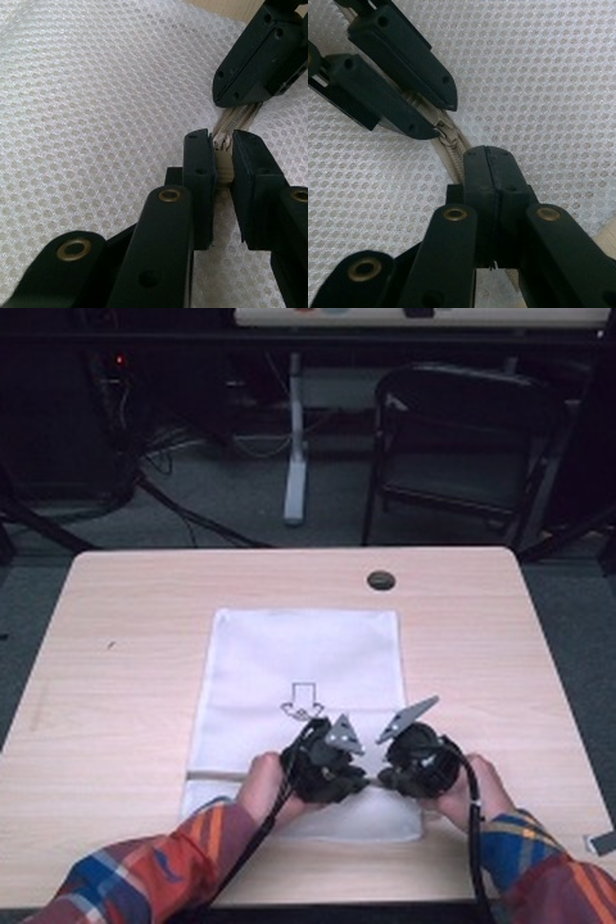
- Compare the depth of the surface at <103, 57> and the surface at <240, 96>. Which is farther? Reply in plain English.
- Of the two, the surface at <103, 57> and the surface at <240, 96>, the farther is the surface at <103, 57>.
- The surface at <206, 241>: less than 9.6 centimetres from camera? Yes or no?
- yes
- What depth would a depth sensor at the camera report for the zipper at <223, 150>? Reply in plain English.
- The image puts the zipper at <223, 150> at a depth of 9.9 centimetres.
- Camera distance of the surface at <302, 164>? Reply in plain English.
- From the viewpoint of this photo, the surface at <302, 164> is 10.5 centimetres away.
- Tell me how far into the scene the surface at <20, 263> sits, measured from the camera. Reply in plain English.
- The camera sees the surface at <20, 263> at a depth of 10.4 centimetres.
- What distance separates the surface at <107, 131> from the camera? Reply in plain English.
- The distance between the lens and the surface at <107, 131> is 11.9 centimetres.
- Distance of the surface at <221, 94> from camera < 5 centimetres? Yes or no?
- no
